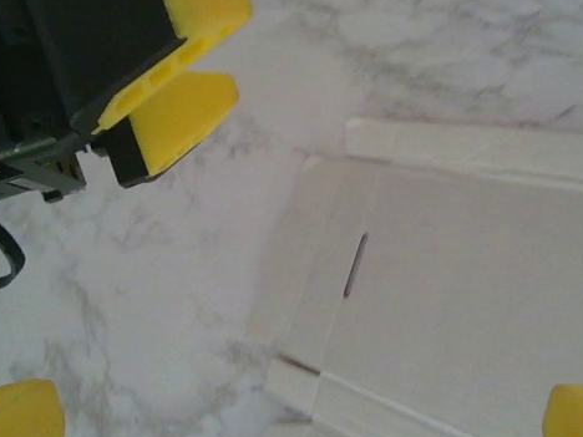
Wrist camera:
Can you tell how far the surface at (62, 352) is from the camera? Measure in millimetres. 415 millimetres.
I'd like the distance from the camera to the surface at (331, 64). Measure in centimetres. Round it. 35 centimetres.
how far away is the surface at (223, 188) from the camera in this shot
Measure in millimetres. 368 millimetres.
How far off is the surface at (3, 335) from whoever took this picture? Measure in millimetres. 474 millimetres.
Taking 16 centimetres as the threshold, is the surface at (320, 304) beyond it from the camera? Yes.
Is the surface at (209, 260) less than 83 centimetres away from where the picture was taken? Yes.
